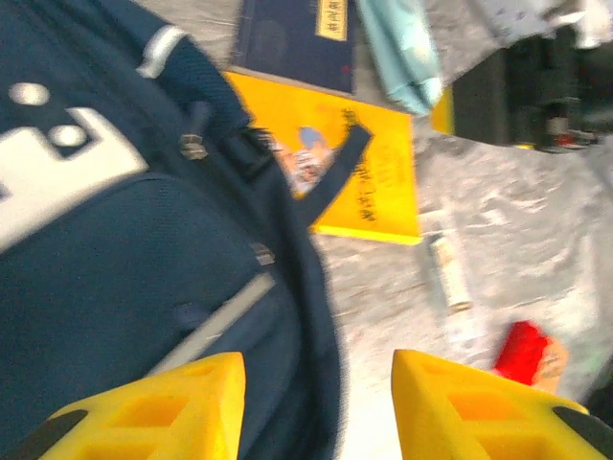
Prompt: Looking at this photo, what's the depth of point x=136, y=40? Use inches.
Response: 10.4 in.

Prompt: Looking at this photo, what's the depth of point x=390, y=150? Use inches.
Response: 15.6 in.

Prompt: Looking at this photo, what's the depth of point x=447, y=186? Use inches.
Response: 16.6 in.

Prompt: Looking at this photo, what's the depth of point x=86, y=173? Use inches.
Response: 8.8 in.

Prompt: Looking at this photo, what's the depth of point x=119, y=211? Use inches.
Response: 8.7 in.

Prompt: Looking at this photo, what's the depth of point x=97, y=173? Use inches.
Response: 8.9 in.

